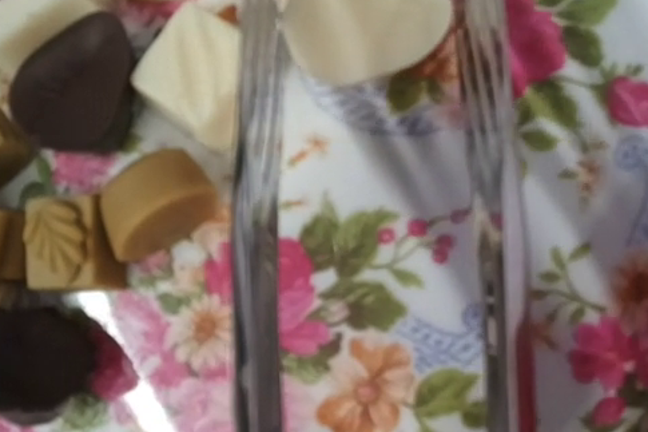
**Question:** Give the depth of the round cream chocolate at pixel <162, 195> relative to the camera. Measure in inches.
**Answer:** 5.4 in.

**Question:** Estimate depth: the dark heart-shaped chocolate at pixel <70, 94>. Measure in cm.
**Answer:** 14.3 cm.

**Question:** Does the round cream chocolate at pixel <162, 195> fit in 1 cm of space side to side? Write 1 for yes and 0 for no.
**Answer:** 0

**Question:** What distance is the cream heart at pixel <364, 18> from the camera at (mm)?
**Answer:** 137 mm.

